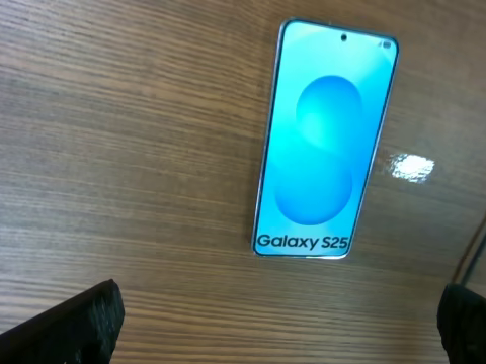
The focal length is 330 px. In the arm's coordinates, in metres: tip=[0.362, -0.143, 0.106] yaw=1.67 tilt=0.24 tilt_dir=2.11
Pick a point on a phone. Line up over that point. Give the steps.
Phone: at (336, 61)
Where the gripper would land: (244, 172)
Offset right in the picture ~ 0.052 m
Offset up in the picture ~ 0.065 m
Picture right, in the arm's axes = (cos(yaw), sin(yaw)) = (cos(1.67), sin(1.67)) = (-0.099, 0.995)
Picture up, in the arm's axes = (-sin(yaw), cos(yaw)) = (-0.995, -0.099)
Move = offset right * picture right + offset up * picture up = 0.052 * (-0.099, 0.995) + 0.065 * (-0.995, -0.099) = (-0.070, 0.045) m
Target = tip + move = (0.362, -0.143) + (-0.070, 0.045) = (0.292, -0.098) m
Length of the move = sqrt((-0.070)**2 + 0.045**2) = 0.083 m
Lined up already (within 0.02 m)? 0.083 >= 0.02, so no
